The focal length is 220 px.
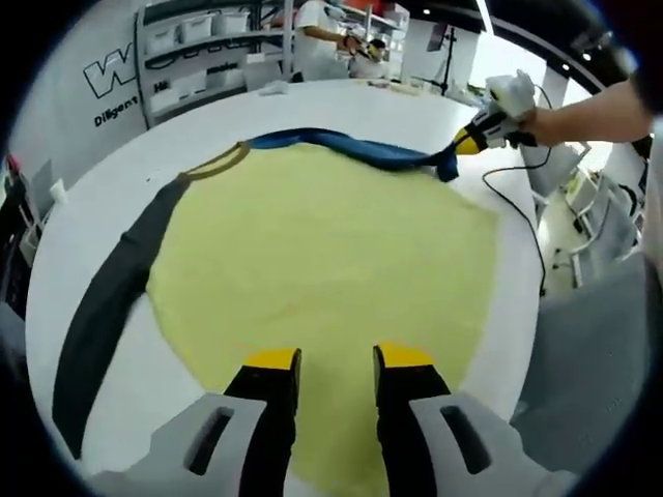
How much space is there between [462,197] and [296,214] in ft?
0.80

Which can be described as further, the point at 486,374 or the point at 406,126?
the point at 406,126

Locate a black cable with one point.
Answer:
(516,207)

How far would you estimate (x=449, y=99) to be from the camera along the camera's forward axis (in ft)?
4.02

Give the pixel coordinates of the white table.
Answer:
[92, 217]

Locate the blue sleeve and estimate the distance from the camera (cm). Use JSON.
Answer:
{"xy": [341, 145], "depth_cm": 32.8}

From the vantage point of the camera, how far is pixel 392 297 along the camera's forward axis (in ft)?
0.58

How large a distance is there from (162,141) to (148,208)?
377 mm

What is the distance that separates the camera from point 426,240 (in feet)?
0.73

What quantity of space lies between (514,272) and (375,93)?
3.166ft

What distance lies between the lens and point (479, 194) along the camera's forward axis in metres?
0.30

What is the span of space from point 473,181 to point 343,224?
28.1 centimetres

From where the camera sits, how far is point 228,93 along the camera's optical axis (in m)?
1.53

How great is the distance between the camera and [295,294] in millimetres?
174

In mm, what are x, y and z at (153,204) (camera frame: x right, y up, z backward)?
(-263, 63, -233)

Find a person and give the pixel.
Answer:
(327, 40)

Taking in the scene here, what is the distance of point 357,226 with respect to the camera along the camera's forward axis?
22.9cm

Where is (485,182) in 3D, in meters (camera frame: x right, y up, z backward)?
(0.286, 0.125, -0.337)

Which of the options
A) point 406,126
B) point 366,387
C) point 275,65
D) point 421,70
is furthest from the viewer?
point 421,70

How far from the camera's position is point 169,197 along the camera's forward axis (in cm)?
24.2

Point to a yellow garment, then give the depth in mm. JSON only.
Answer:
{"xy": [321, 259], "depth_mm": 198}

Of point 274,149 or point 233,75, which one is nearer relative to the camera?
point 274,149
